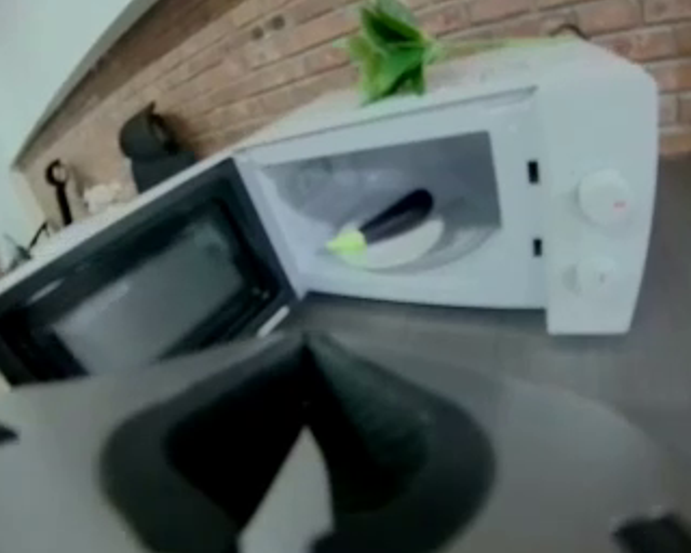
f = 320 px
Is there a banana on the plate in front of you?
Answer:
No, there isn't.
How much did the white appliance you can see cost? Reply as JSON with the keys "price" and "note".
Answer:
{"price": null, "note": "The price can't be told from the photo."}
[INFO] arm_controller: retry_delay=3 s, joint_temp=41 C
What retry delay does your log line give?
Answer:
The log line gives a retry delay of 3 s.
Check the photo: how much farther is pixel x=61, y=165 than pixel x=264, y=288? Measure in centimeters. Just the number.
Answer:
113.5
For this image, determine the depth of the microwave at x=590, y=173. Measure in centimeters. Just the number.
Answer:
20.5
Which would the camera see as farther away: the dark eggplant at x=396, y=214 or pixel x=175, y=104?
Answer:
pixel x=175, y=104
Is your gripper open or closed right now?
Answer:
My gripper looks open, with a gap between its fingers.
